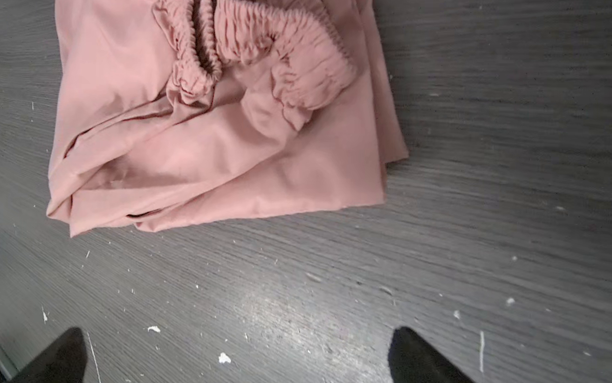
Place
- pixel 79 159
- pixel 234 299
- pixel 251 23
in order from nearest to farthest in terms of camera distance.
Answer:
pixel 251 23 → pixel 79 159 → pixel 234 299

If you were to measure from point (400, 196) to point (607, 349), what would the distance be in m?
0.086

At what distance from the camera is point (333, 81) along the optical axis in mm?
149

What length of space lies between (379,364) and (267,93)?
0.478 ft

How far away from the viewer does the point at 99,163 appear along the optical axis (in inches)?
7.04

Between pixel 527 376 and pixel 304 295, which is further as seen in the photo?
pixel 304 295

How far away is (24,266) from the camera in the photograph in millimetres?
375

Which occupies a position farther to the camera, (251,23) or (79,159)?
(79,159)

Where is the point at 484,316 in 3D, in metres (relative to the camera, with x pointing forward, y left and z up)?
(0.163, -0.076, -0.050)

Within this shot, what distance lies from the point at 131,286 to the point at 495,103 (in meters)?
0.300

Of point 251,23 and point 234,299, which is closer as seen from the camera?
point 251,23

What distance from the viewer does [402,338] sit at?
9.8 centimetres

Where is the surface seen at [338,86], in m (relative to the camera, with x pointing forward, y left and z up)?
(0.151, -0.014, 0.047)

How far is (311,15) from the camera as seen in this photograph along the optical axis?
0.140 meters

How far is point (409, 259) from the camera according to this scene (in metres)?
0.174

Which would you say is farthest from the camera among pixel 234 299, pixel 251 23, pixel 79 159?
pixel 234 299

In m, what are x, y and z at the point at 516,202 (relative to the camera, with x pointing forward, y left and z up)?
(0.154, -0.087, -0.003)

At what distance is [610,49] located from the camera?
0.139 m

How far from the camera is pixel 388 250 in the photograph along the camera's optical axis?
178 millimetres

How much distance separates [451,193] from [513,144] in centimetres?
3.1

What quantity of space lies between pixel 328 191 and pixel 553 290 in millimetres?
95

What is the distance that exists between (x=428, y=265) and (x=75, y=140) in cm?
22.8

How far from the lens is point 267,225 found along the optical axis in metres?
0.209
